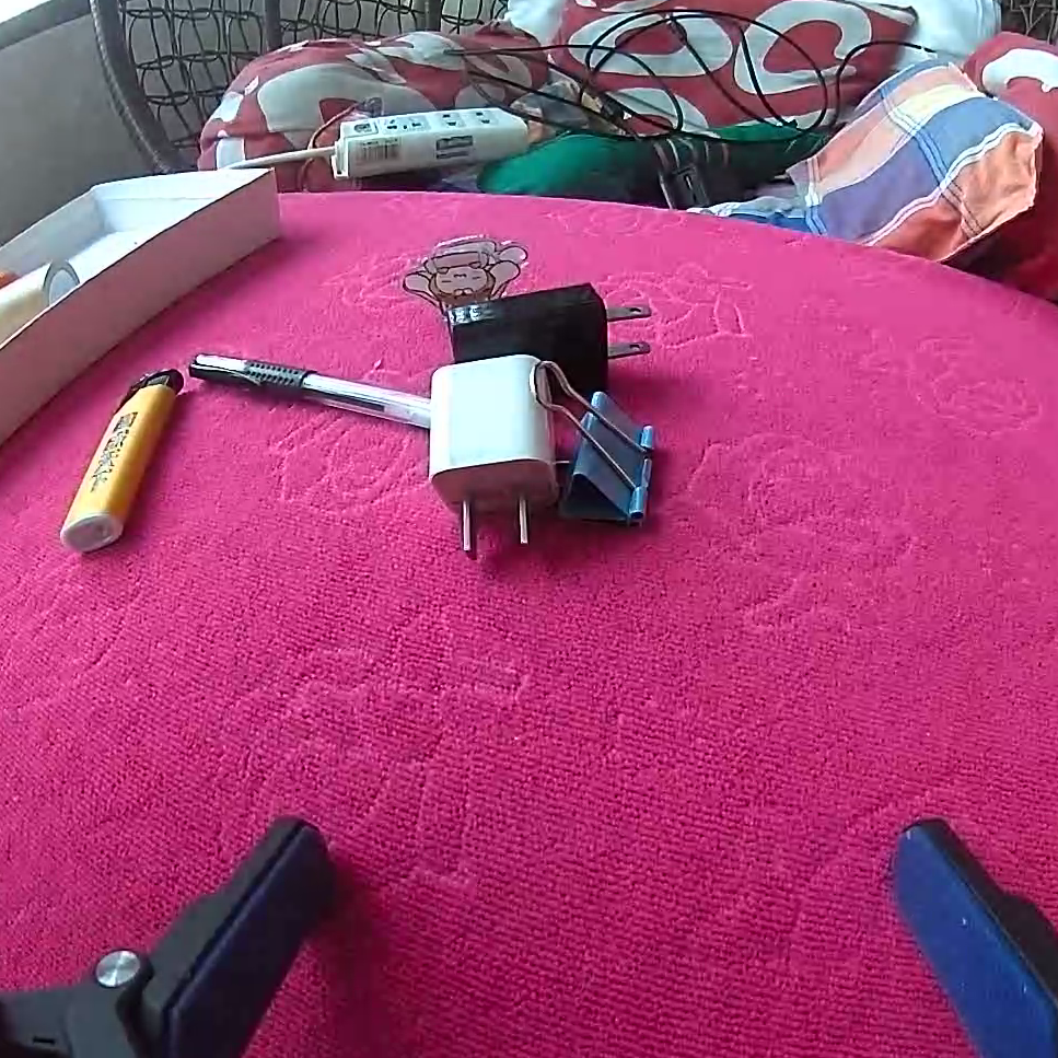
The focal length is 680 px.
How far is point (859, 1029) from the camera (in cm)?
9.4
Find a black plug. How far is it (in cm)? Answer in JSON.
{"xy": [559, 324], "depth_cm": 17.0}
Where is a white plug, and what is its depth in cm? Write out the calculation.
Position in the image: (492, 457)
Endpoints: (429, 465), (553, 444)
Size in the image = sqrt((553 - 429)^2 + (465 - 444)^2) = 126 px
True size ≈ 2.7 cm
Depth = focal length * true size / size in the image = 680 * 2.7 / 126 = 14.6 cm
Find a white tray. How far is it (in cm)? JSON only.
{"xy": [115, 245], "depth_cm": 32.0}
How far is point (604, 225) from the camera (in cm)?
27.5
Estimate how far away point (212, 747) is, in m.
0.12
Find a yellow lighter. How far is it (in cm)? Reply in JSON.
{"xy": [103, 501], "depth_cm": 15.3}
